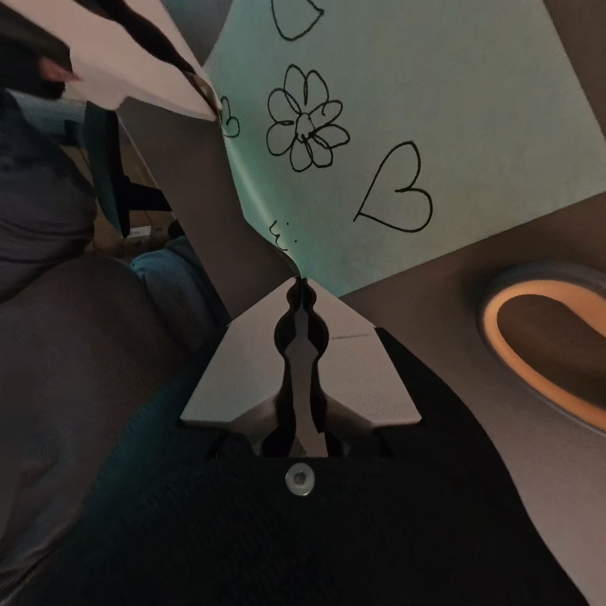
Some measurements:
What's the depth to the point at <306, 300>?
It's roughly 127 mm from the lens.
camera distance: the sheet near <442, 98> less than the table near <426, 311>?
Yep
Tell me the distance from the camera to the point at <477, 298>.
100 mm from the camera.
